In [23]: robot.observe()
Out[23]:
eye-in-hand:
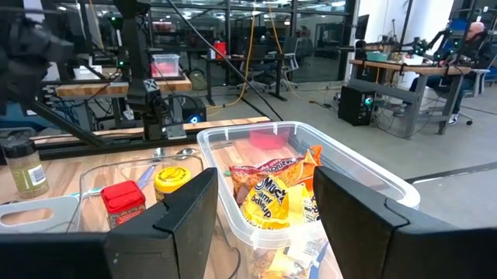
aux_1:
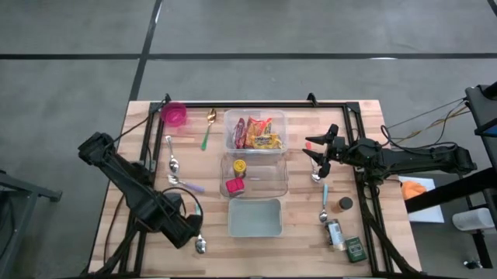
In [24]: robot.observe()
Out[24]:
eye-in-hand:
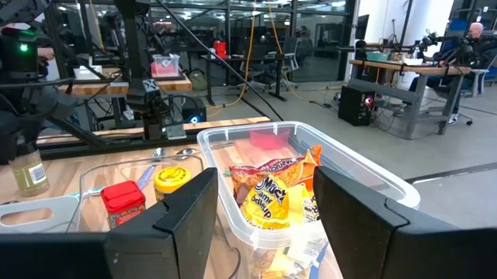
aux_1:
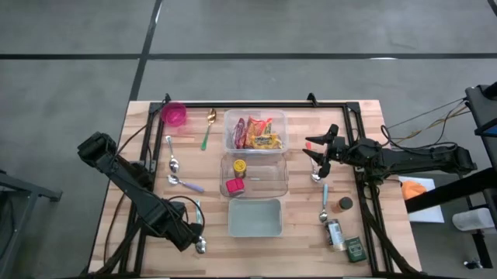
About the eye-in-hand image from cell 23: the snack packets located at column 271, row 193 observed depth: 274 millimeters.
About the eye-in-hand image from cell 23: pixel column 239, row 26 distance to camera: 4356 millimeters.
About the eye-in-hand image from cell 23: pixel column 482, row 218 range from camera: 1713 millimeters.
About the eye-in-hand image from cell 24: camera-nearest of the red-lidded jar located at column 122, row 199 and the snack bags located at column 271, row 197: The snack bags.
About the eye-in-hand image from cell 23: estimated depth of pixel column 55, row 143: 669 millimeters.
